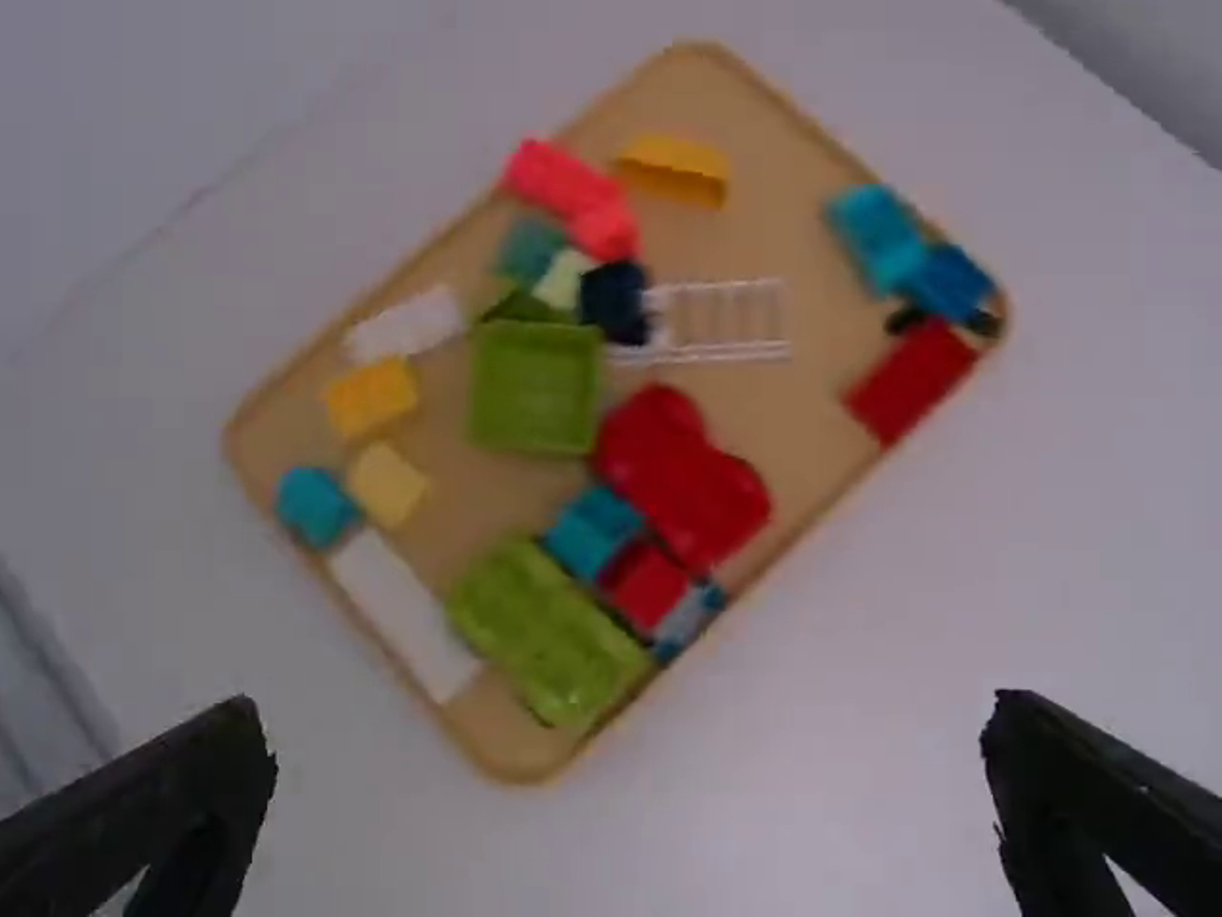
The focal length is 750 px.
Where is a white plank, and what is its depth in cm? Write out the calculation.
Position in the image: (405, 612)
Edge pixels: (346, 540), (465, 687)
Size in the image = √((465 - 346)² + (687 - 540)²) = 189 px
Real size ≈ 10.0 cm
Depth = focal length × real size / size in the image = 750 × 10.0 / 189 = 39.7 cm
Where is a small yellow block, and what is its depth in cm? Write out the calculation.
Position in the image: (373, 398)
Edge pixels: (329, 414), (416, 385)
Size in the image = √((416 - 329)² + (414 - 385)²) = 92 px
Real size ≈ 4.9 cm
Depth = focal length × real size / size in the image = 750 × 4.9 / 92 = 39.9 cm
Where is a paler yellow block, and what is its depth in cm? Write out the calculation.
Position in the image: (390, 488)
Edge pixels: (359, 458), (412, 511)
Size in the image = √((412 - 359)² + (511 - 458)²) = 75 px
Real size ≈ 4.1 cm
Depth = focal length × real size / size in the image = 750 × 4.1 / 75 = 41.0 cm
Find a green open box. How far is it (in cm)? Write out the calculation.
Position in the image: (537, 390)
Edge pixels: (532, 455), (538, 324)
Size in the image = √((538 - 532)² + (455 - 324)²) = 131 px
Real size ≈ 6.6 cm
Depth = focal length × real size / size in the image = 750 × 6.6 / 131 = 37.8 cm
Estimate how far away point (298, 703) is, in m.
0.385
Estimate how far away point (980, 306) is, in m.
0.403
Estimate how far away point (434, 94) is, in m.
0.463
